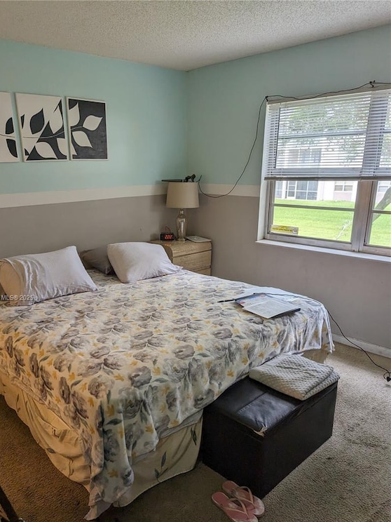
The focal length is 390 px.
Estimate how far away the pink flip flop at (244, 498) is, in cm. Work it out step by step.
Edges: (223, 482), (264, 512)
True size: about 23.8 cm
Size in the image = sqrt((264 - 223)^2 + (512 - 482)^2) = 51 px
Distance from the camera = focal length * true size / size in the image = 390 * 23.8 / 51 = 182.0 cm
